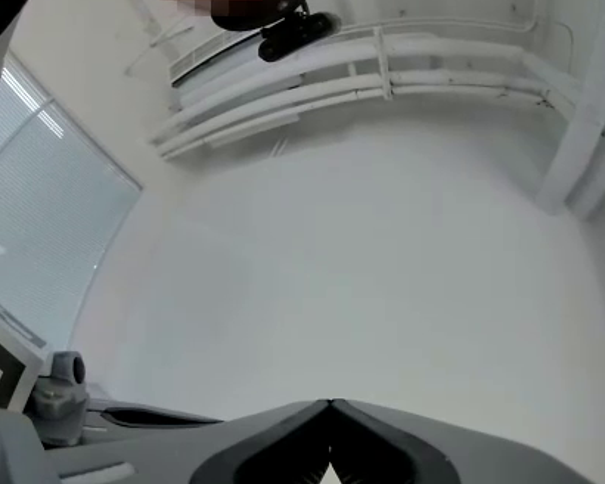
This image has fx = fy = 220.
Question: What's the depth to the surface at 140,236? I need it in inches. Digits only.
Answer: 71.2

Question: What's the depth of the surface at 288,378 in this frame? I need it in inches. Digits only.
Answer: 29.0

Question: Is it the case that the surface at 166,109 is closer to the camera than the surface at 325,229?
Answer: Nope

Question: how far is the surface at 166,109 from the surface at 137,198 in real life
I need it in inches. Digits only.
Answer: 38.1

Question: please estimate depth for the surface at 312,396
I need it in inches. Digits only.
Answer: 26.3

